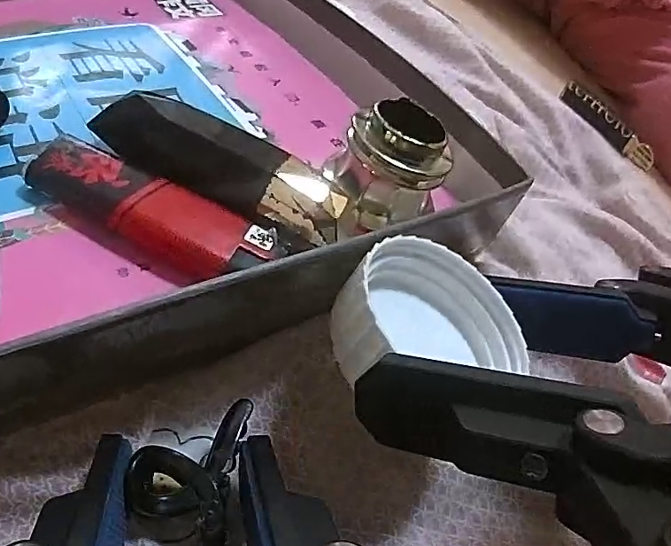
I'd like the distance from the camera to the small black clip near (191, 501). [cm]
The estimated depth of the small black clip near (191, 501) from the camera is 11.2 cm.
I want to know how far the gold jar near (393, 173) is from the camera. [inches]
The range from the camera to the gold jar near (393, 173) is 6.8 in.
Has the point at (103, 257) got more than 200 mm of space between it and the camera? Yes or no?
no
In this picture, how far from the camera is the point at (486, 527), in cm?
The distance from the camera to the point at (486, 527) is 14.3 cm.
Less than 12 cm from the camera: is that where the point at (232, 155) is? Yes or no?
no
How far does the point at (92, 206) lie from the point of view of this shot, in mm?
Relative to the camera, the point at (92, 206) sits at a depth of 138 mm.
